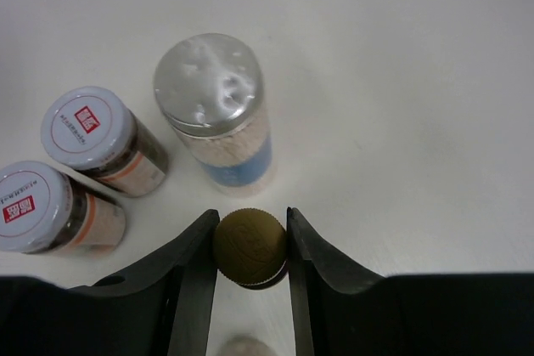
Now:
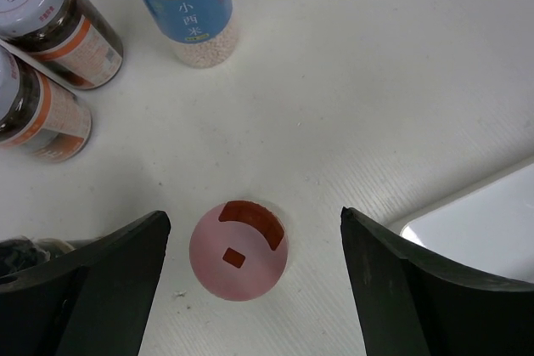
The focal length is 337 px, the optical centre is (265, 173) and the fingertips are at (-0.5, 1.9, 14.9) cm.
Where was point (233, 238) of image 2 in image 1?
out of view
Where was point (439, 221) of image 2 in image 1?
out of view
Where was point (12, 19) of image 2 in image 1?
[83, 158]
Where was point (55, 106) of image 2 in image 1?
[96, 224]
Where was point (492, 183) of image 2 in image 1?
out of view
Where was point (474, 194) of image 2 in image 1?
out of view
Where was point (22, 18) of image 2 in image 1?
[92, 158]
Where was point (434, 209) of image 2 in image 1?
out of view
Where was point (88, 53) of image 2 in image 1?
[136, 177]
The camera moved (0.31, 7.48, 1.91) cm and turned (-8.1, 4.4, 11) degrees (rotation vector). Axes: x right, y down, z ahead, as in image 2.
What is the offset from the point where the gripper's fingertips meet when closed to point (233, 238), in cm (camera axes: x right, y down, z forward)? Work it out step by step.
In image 1: out of view, so can't triangulate
Depth ≈ 14.6 cm
Right of the camera = (x − centre x) × depth ÷ focal length = (233 − 265) × 14.6 ÷ 337 = -1.4 cm
Down from the camera = (y − centre y) × depth ÷ focal length = (238 − 173) × 14.6 ÷ 337 = 2.8 cm
Offset = (right, down, depth) − fingertips = (-1.4, 2.8, 14.6) − (-0.5, 1.9, 14.9) = (-0.9, 0.9, -0.3) cm
Between the fingers? yes
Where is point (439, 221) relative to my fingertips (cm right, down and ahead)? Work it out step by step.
In image 1: out of view, so can't triangulate
Depth ≈ 24.7 cm
Right of the camera ≈ 12.9 cm
Down from the camera ≈ 3.6 cm
Offset = (right, down, depth) − fingertips = (12.9, 3.6, 24.7) − (-0.5, 1.9, 14.9) = (13.4, 1.7, 9.8) cm
Between the fingers? no
